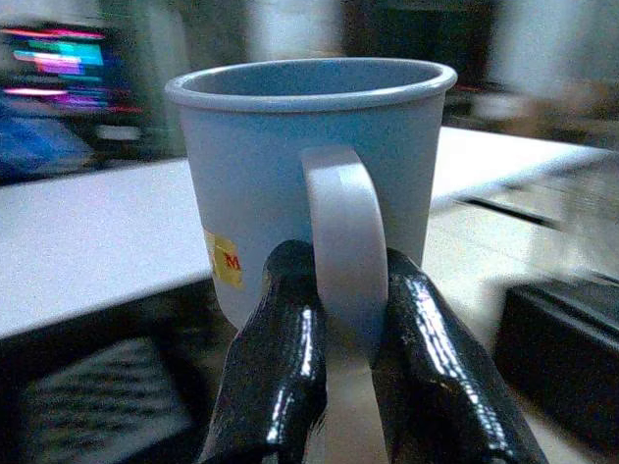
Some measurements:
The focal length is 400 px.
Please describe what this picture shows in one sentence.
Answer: A pale mug is held by its handle between two glossy black gripper fingers, with a white table and a blurred indoor room in the background.
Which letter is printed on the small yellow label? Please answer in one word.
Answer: M
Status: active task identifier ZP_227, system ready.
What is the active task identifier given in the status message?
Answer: The active task identifier is ZP_227.
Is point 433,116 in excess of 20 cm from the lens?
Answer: nope
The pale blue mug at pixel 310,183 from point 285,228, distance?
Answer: ~2.7 cm
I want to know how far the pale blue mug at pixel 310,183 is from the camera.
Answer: ~7.3 cm
